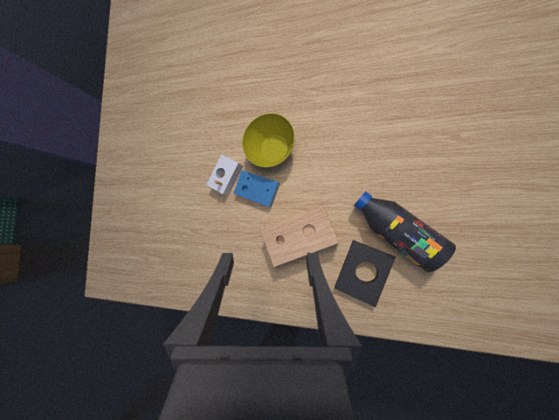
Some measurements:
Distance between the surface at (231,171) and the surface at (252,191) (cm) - 5.8 cm
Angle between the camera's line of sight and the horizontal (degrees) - 75°
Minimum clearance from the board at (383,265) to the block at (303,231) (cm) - 2.0 cm
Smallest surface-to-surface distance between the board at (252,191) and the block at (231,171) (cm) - 0.9 cm
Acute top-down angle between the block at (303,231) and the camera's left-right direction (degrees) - 21°
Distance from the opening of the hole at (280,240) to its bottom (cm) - 1.4 cm
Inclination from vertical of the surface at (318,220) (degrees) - 89°
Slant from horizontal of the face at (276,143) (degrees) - 0°
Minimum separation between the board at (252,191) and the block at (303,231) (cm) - 3.9 cm
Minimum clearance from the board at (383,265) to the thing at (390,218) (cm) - 1.1 cm
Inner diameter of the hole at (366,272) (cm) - 3.4 cm
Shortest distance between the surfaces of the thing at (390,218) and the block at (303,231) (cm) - 4.3 cm
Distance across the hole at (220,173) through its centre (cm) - 2.1 cm
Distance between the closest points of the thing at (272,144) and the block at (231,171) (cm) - 2.8 cm
